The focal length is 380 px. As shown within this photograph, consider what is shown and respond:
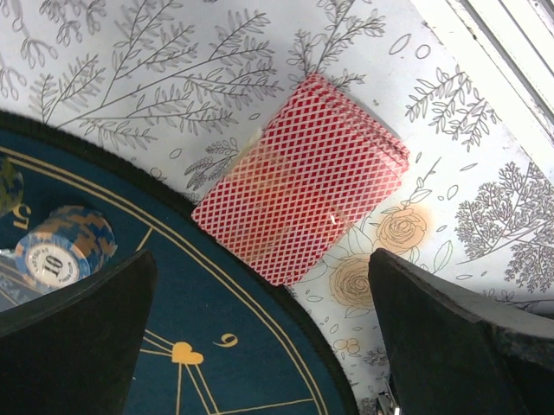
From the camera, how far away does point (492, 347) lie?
0.071 meters

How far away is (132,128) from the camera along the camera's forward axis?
19.5 cm

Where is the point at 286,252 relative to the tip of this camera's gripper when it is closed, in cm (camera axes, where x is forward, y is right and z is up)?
(4.9, 1.1, -0.4)

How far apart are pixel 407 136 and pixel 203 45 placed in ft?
0.359

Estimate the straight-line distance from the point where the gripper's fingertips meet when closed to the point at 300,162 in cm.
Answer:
5.2

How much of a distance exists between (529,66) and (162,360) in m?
0.279

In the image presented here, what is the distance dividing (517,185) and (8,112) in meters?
0.271

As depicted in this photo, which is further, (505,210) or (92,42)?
(505,210)

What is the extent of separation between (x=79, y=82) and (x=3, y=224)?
102 mm

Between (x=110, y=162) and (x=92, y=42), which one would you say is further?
(x=110, y=162)

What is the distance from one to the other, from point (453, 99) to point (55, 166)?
8.21 inches

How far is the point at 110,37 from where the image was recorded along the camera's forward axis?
177mm

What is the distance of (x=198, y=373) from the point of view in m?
0.261

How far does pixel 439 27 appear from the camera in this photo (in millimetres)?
174

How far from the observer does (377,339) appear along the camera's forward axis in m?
0.246

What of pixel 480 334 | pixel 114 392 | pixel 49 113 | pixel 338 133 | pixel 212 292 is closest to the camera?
pixel 480 334

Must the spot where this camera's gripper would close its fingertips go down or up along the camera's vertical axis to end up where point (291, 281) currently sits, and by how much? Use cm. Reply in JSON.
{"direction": "down", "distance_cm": 2.1}

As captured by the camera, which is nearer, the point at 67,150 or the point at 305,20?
the point at 305,20

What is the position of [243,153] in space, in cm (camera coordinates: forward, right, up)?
(18.1, -1.6, 2.6)

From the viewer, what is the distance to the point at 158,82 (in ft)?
0.605

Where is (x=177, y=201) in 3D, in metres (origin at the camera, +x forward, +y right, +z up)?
(0.207, -0.056, 0.003)

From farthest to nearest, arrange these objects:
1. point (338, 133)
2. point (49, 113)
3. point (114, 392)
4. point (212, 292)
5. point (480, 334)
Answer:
1. point (212, 292)
2. point (49, 113)
3. point (338, 133)
4. point (114, 392)
5. point (480, 334)

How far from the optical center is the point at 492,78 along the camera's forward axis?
0.192 metres

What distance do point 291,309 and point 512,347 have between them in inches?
6.92

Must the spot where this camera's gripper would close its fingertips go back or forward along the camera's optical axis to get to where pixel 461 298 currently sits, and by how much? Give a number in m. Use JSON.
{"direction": "back", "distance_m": 0.055}

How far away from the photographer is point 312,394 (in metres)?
0.264

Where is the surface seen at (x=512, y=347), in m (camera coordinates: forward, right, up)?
(0.065, 0.040, -0.024)
